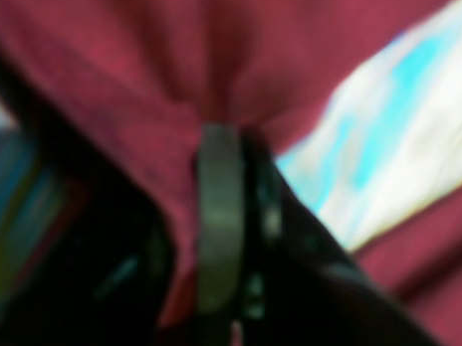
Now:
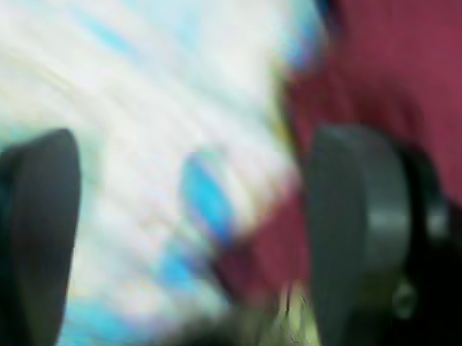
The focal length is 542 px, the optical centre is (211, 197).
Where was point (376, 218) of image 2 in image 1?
moved
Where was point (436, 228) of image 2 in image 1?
on the gripper
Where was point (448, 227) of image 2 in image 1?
on the gripper
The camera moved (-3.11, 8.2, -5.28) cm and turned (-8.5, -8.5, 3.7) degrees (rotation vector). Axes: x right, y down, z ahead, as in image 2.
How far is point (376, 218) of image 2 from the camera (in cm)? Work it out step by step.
In image 1: it moved, so can't triangulate
Depth by eye ~ 8.3 cm
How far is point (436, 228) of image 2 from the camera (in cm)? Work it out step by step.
In image 1: it moves with the camera, so can't triangulate
Depth by eye ~ 8.1 cm
